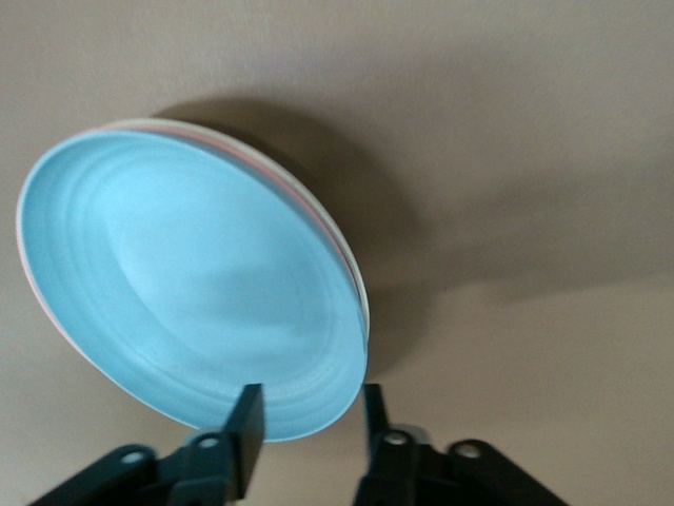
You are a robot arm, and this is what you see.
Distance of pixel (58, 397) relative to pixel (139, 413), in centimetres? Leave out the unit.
6.1

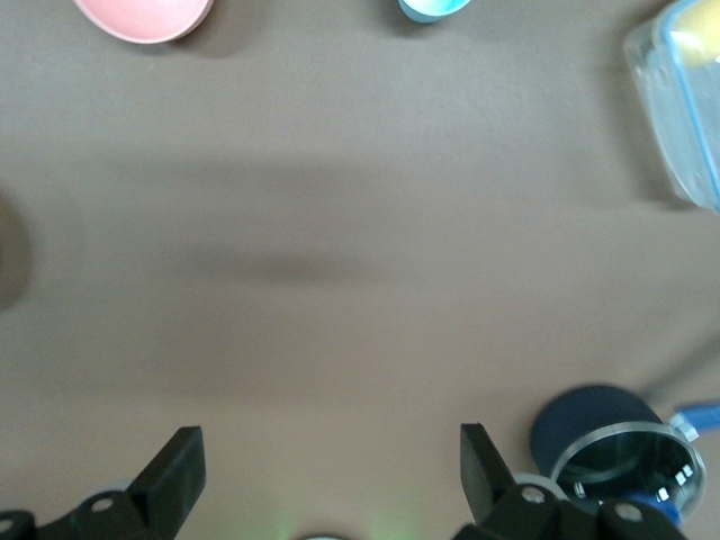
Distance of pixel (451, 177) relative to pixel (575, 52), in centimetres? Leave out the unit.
16.6

